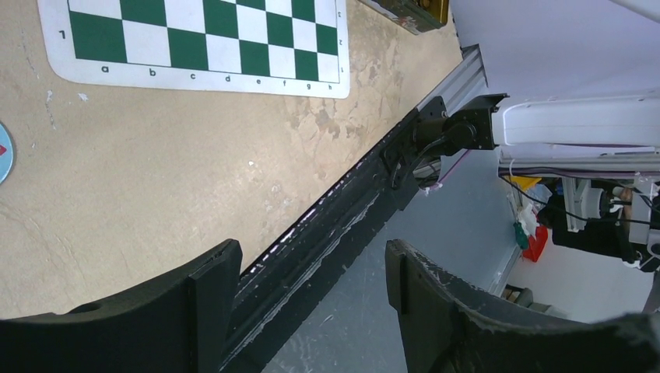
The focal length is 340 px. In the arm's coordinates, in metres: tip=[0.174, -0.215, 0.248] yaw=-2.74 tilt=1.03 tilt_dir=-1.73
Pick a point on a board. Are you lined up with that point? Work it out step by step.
Board: pixel (239, 46)
Where the gripper would land if lowered vertically: (164, 210)
Offset right in the image: about 0.073 m
Offset up in the image: about 0.179 m
Image right, in the arm's axes = (cos(yaw), sin(yaw)) = (cos(-2.74), sin(-2.74)) = (-0.920, -0.391)
Image up, in the arm's axes = (-sin(yaw), cos(yaw)) = (0.391, -0.920)
Move = offset right * image right + offset up * image up = 0.073 * (-0.920, -0.391) + 0.179 * (0.391, -0.920) = (0.003, -0.193) m
Goal = tip + move = (0.174, -0.215) + (0.003, -0.193) = (0.177, -0.408) m
Distance to move = sqrt(0.003^2 + (-0.193)^2) = 0.193 m
Lined up (within 0.02 m)? 0.193 >= 0.02, so no
